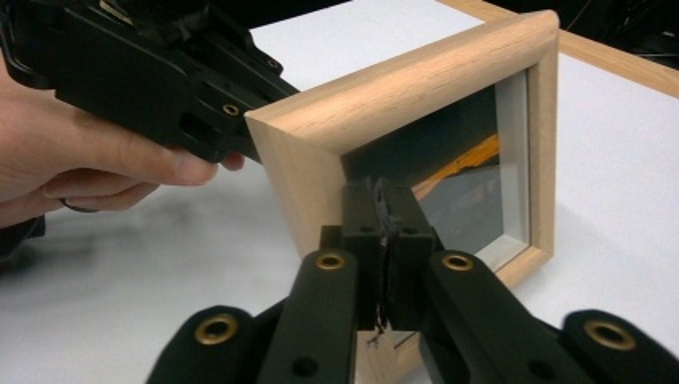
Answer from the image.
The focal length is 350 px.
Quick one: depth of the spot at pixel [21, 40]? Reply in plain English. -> Measured from the camera, the spot at pixel [21, 40] is 0.10 metres away.
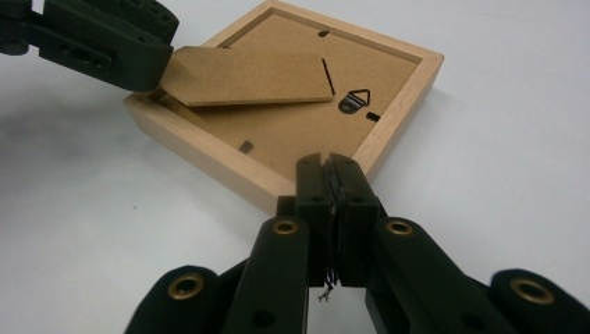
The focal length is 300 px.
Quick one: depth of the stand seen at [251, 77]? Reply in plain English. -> Measured from the camera, the stand seen at [251, 77] is 0.15 metres away.
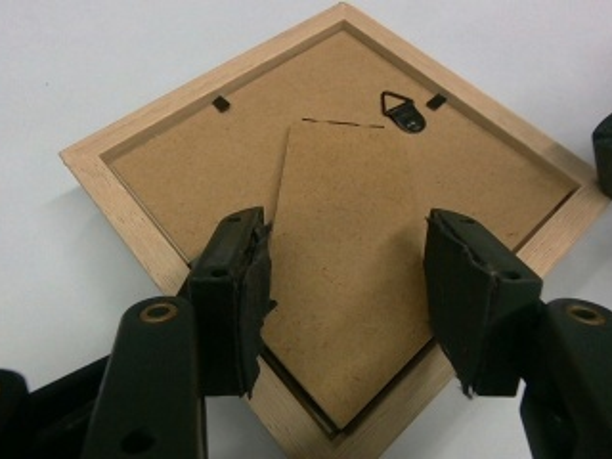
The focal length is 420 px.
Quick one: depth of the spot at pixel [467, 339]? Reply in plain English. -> Measured from the camera, the spot at pixel [467, 339] is 0.08 metres away.
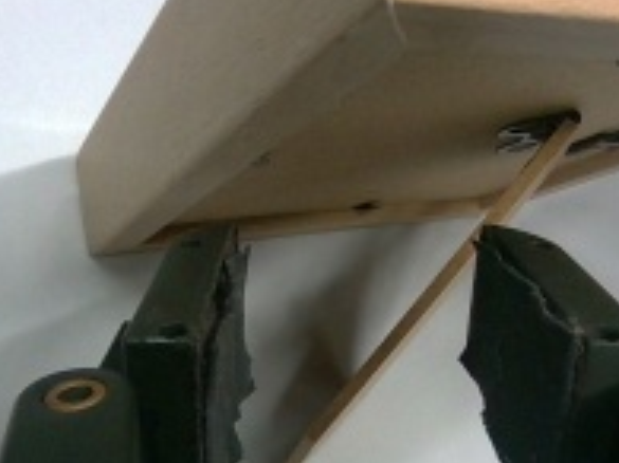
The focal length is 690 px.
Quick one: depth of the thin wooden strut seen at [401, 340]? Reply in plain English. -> Measured from the camera, the thin wooden strut seen at [401, 340] is 0.13 metres away.
